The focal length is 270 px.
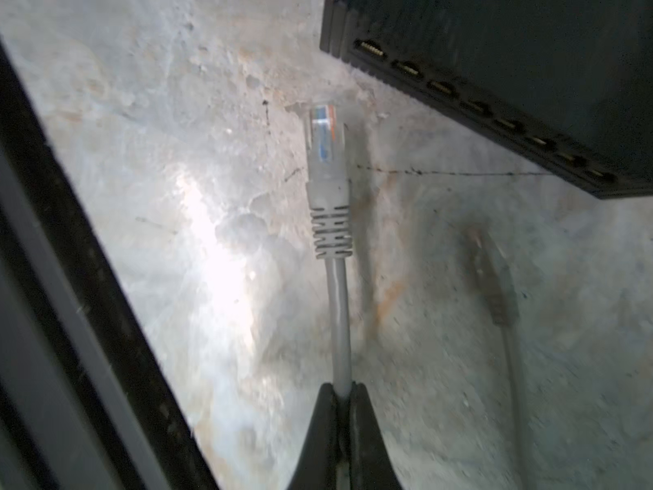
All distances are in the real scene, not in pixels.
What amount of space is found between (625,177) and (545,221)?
0.030m

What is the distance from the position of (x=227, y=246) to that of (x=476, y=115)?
0.109 metres

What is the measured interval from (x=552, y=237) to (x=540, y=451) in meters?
0.102

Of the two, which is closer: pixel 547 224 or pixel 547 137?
pixel 547 137

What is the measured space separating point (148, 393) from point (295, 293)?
0.074 metres

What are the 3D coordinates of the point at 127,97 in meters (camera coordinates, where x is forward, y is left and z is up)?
(0.107, 0.074, 0.052)

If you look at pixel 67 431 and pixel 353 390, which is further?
pixel 67 431

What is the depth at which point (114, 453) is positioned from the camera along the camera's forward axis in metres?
0.125

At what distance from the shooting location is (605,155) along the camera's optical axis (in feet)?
0.298

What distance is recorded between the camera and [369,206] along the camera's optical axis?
0.379 feet

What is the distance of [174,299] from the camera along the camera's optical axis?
0.117 meters

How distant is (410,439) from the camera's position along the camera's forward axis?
0.130 metres

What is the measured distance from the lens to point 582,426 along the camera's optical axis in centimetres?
13.4

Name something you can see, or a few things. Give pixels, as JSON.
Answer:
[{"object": "plug", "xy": [323, 140]}]

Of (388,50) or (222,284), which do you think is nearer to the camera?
(388,50)

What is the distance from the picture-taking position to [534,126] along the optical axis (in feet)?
0.304

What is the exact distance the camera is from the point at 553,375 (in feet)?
0.425

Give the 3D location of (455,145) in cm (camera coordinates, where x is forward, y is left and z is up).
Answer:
(11.4, -5.5, 4.0)
